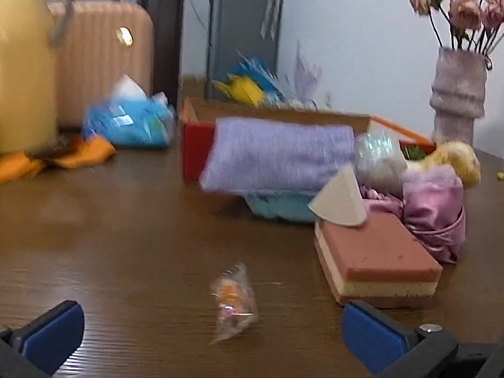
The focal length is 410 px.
How much jaw opening does the small wrapped candy require, in inches? Round it. Say it as you would aloud.

one inch

How far is the sponge block @ (377, 262) located from the small wrapped candy @ (233, 300), in inches? Round it. Say it as you would aloud.

four inches

How far from the camera would you say the small wrapped candy is, in inches? Round it. Say it as you would aloud.

nine inches

